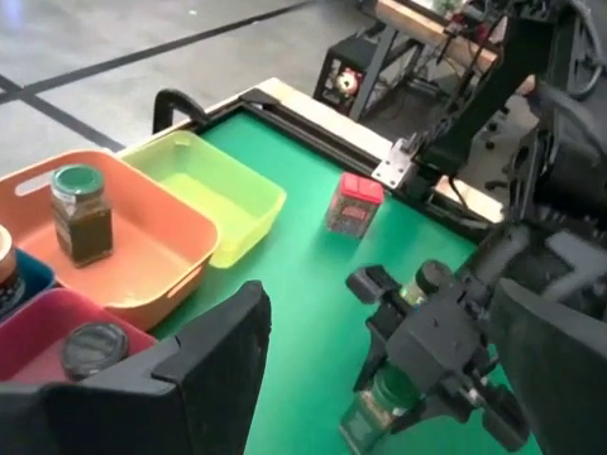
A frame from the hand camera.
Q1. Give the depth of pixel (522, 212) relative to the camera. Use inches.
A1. Approximately 9.9 inches

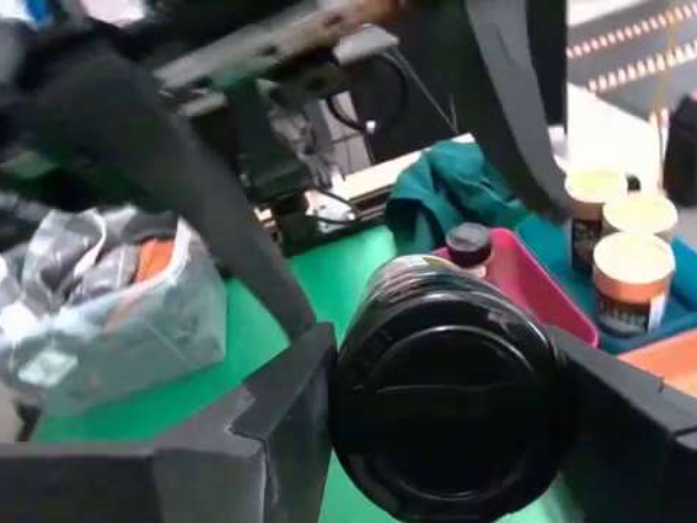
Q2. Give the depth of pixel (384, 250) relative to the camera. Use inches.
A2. Approximately 25.7 inches

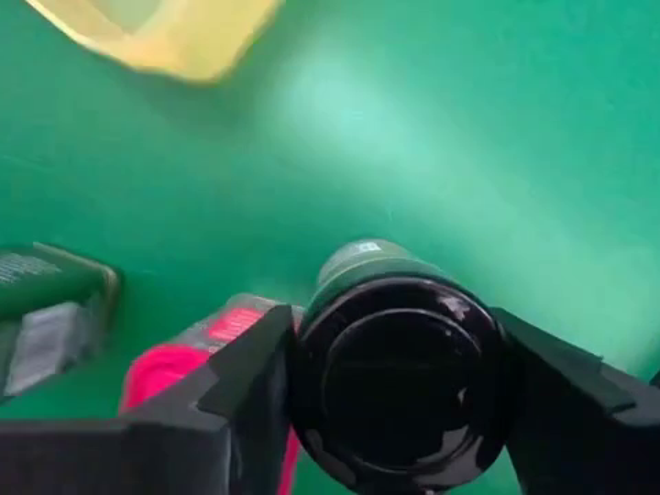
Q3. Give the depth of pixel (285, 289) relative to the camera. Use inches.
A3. Approximately 7.7 inches

